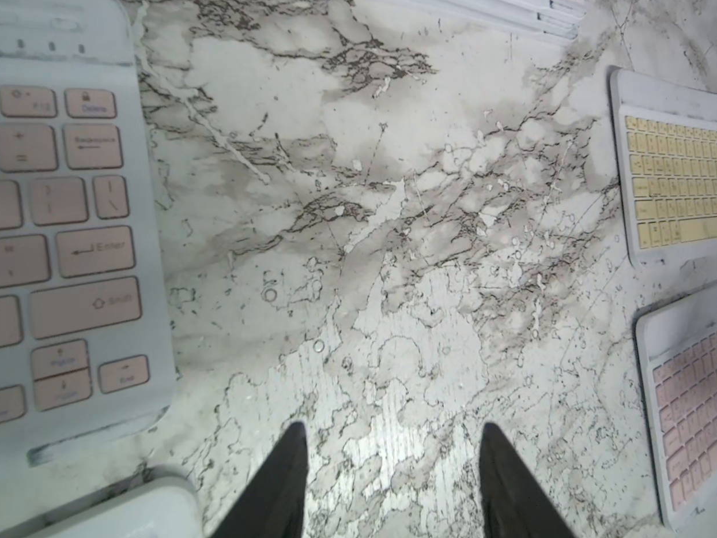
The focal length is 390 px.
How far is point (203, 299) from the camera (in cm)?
14.8
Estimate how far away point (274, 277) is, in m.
0.162
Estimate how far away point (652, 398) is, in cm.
27.9
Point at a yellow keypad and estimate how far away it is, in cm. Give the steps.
Position in the image: (691, 178)
Endpoints: (686, 125), (697, 240)
Size in pixels = sqrt((697 - 686)**2 + (240 - 125)**2) = 116 px
Physical size ~ 9.8 cm
Depth = focal length * physical size / size in pixels = 390 * 9.8 / 116 = 32.9 cm
